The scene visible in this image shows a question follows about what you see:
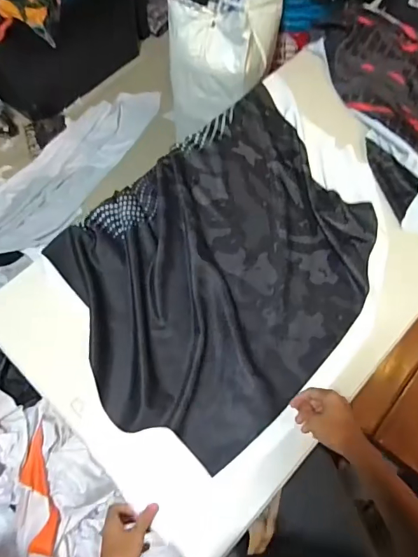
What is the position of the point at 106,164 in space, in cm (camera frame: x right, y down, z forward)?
(-47.6, -53.3, 197.5)

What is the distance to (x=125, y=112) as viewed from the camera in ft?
6.37

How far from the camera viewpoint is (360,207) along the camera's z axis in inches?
33.10

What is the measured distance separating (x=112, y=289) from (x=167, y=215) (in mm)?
183

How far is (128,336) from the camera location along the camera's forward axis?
733 mm

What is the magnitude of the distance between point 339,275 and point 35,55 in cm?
162.5

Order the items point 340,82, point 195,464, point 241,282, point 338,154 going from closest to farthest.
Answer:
point 195,464, point 241,282, point 338,154, point 340,82

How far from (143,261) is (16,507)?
0.92 meters

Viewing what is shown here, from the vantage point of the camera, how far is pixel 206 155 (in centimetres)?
91.2

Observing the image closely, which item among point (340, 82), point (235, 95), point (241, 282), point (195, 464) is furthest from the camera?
point (235, 95)

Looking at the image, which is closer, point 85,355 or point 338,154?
point 85,355

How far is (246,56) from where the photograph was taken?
1140 millimetres

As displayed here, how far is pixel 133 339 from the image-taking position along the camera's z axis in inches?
28.85

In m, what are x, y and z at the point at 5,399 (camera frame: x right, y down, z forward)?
(-0.603, 0.362, 1.251)

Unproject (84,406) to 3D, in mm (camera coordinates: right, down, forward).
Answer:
(-207, 216, 701)

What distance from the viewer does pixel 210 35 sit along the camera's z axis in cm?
113.2

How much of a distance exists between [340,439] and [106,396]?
37.3 centimetres

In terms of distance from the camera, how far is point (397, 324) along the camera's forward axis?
2.400 ft

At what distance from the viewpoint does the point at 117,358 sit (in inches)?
28.20

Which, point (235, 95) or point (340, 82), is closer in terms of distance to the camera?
point (340, 82)

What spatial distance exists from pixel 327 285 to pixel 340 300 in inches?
1.49

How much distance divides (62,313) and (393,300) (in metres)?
0.60

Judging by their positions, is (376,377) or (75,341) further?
(376,377)
